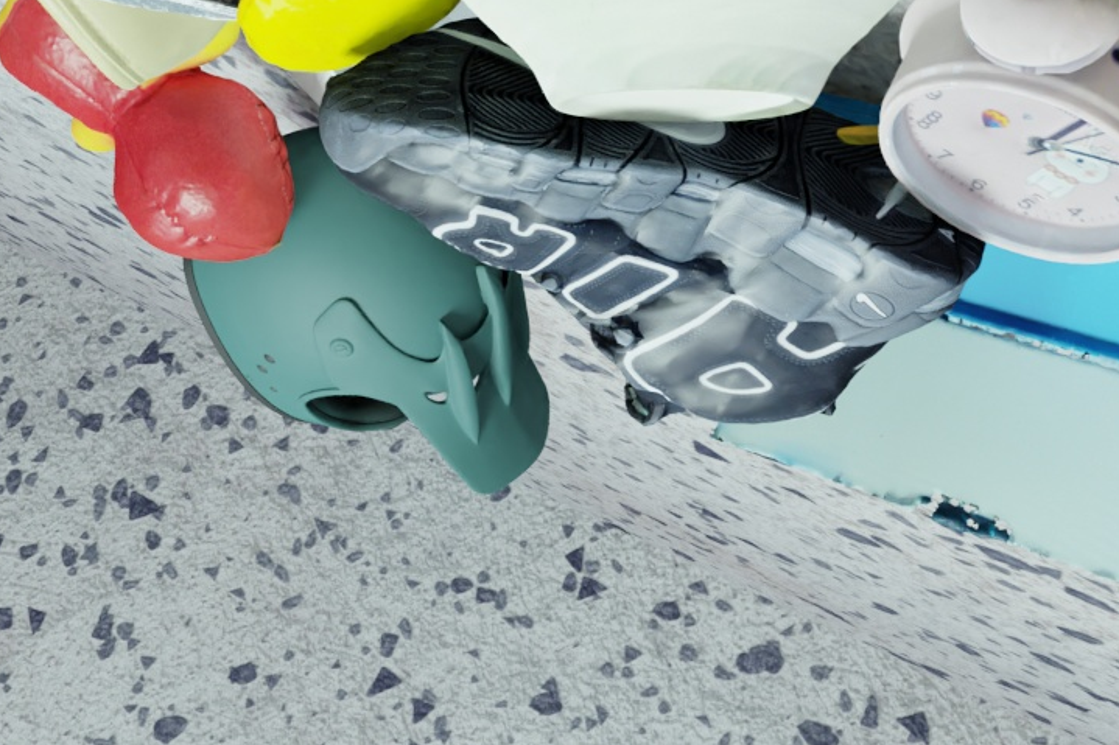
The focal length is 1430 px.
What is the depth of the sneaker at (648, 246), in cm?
56.9
